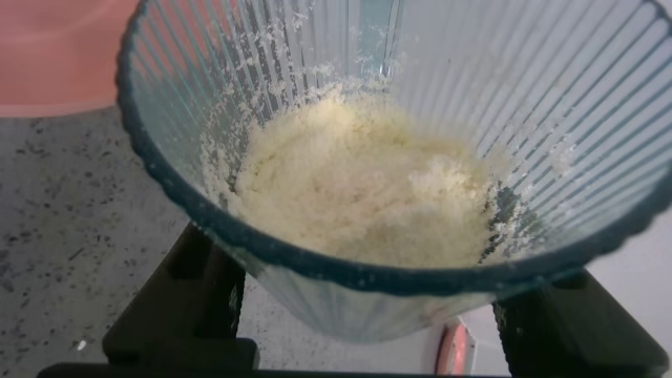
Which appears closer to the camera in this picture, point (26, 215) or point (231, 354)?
point (231, 354)

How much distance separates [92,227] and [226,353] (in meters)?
0.135

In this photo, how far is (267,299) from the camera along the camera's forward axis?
0.874 feet

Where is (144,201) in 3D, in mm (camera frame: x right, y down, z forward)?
(-100, 4, 179)

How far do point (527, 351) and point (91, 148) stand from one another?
0.186m

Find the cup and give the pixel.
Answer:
(357, 299)

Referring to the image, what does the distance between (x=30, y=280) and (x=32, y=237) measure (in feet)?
0.060

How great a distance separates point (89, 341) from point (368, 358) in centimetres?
33.8

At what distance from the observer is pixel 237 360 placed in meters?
0.063

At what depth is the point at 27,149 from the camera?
13.8 cm

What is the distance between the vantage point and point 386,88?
141 mm

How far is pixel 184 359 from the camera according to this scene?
0.205ft

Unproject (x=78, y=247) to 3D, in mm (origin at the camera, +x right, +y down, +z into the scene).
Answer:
(-117, 25, 155)

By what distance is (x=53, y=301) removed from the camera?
148 millimetres

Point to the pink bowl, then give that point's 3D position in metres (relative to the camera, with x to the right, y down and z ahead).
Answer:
[53,53], at (-0.101, -0.050, 0.121)

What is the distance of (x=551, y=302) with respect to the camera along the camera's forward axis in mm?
76

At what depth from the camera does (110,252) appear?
167mm

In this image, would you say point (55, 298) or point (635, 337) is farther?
point (55, 298)
